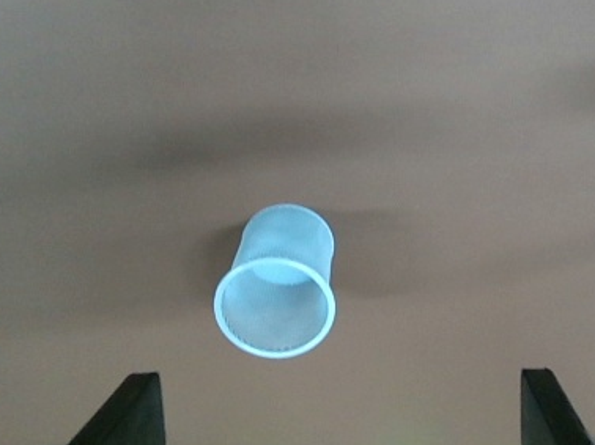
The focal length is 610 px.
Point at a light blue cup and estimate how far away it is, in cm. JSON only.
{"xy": [279, 285], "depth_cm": 52.4}
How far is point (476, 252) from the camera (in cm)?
55.9
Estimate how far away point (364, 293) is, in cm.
56.9
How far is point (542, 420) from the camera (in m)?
0.127
